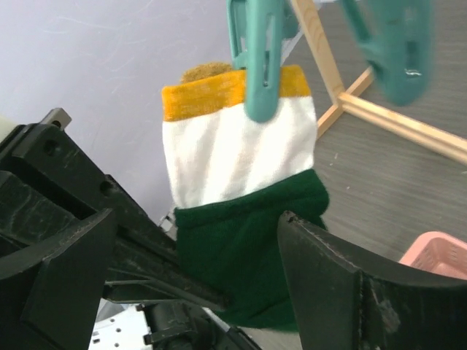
Work out how far the gripper fingertips are from the dark green sock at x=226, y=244. I need it in mm. Roughly is fine.
=> 20 millimeters
What left-right shift would put the TCP in line with the teal clip at x=263, y=23? I need it in mm. Roughly is fine.
=> right by 26 millimeters
would 20 millimeters of forward travel leave the gripper short of the teal clip at x=263, y=23
=> yes
